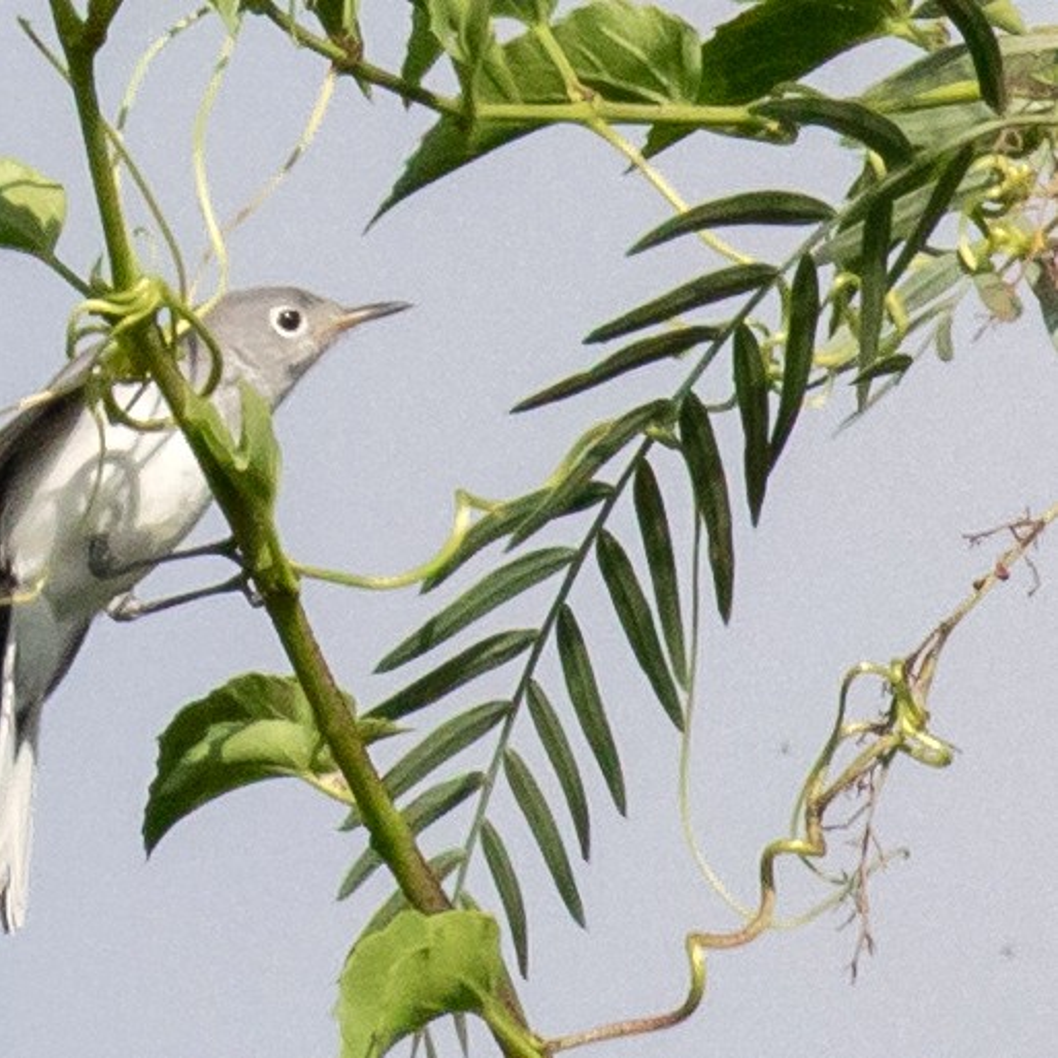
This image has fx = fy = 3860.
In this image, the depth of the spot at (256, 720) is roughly 63.1cm.
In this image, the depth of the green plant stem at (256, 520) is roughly 58.6cm.
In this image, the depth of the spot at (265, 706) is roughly 63.6cm.
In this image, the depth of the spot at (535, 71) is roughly 63.7cm.
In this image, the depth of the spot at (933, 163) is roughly 61.0cm.
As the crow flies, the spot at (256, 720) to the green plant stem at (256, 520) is 5.6cm.
